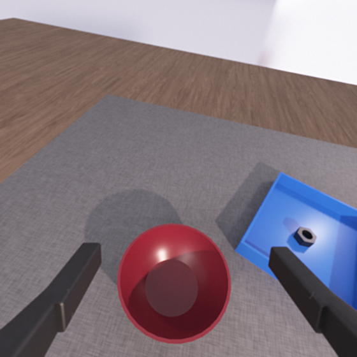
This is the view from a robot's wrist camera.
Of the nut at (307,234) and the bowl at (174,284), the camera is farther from the nut.
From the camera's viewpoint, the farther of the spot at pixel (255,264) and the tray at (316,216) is the tray at (316,216).
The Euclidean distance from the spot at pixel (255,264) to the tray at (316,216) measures 0.162 m.
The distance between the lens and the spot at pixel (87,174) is 0.369 m.
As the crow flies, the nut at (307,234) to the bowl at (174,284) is 0.221 m.
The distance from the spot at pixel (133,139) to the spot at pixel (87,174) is 0.134 m.
